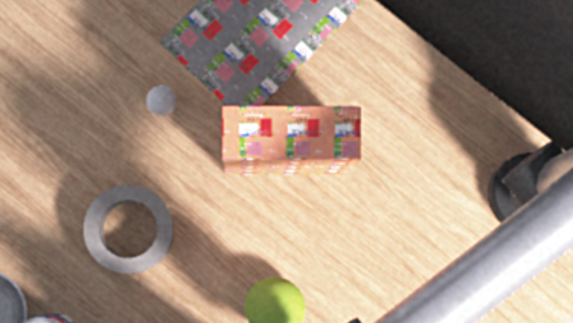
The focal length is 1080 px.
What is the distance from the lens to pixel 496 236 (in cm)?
107.7

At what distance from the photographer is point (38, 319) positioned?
1.33m

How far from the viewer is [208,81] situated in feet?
4.78

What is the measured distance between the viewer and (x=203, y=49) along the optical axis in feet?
4.80

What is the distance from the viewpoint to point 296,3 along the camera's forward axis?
1.47 metres

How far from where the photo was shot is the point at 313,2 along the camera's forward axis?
1474 millimetres

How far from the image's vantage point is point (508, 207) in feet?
4.71

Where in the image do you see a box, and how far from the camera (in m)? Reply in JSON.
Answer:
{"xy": [290, 139], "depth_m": 1.253}

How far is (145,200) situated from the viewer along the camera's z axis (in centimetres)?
140.6
